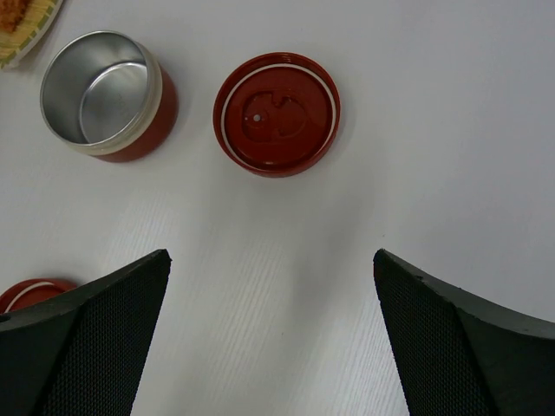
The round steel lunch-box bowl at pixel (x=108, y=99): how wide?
0.121 meters
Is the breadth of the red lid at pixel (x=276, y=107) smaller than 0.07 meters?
nope
